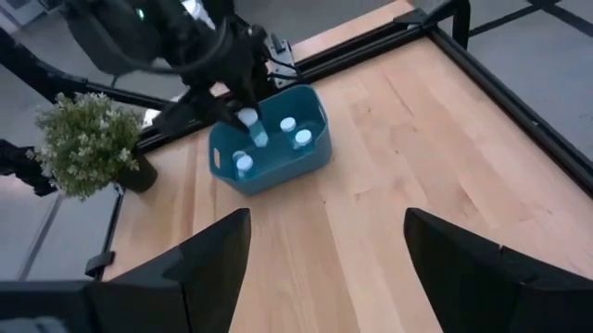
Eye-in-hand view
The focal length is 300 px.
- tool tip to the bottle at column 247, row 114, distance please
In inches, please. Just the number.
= 12.6
